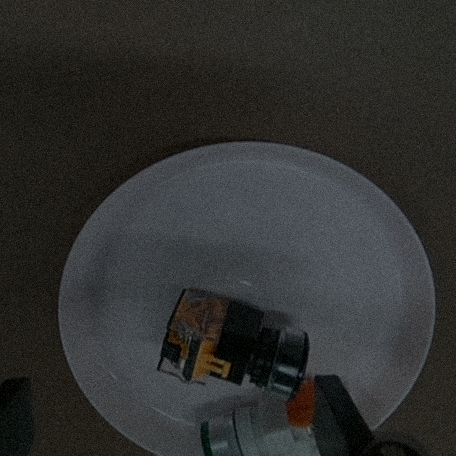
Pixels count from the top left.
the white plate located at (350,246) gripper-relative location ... 84 mm to the right; 33 mm up; 77 mm forward.
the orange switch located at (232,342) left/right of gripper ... Right.
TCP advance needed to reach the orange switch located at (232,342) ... 55 mm.
